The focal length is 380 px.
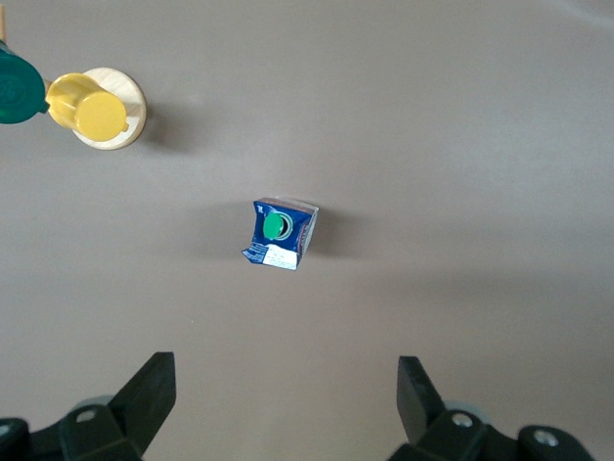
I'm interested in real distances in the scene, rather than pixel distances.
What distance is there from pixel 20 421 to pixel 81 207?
25.38 inches

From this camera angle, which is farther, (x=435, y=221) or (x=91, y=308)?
(x=91, y=308)

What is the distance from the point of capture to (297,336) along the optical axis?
2.171ft

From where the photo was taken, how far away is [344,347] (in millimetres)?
659

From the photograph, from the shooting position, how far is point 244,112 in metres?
0.622

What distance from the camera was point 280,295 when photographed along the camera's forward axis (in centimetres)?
65.5

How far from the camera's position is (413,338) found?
65.1cm

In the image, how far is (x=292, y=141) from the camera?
623 mm

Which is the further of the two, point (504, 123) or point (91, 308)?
point (91, 308)

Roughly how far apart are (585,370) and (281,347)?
52.6 cm

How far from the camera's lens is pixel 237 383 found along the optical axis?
0.678 m

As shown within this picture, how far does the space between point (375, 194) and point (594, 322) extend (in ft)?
1.414

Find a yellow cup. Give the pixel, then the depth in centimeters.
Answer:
[89, 110], 48.1 centimeters

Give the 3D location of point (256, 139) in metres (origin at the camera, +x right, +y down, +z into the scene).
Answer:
(-0.083, -0.150, 0.626)

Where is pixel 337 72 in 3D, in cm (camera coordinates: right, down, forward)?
(4.9, -25.2, 60.7)

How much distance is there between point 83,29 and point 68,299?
46.0cm

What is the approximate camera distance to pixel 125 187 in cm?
64.8

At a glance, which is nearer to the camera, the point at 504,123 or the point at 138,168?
the point at 504,123
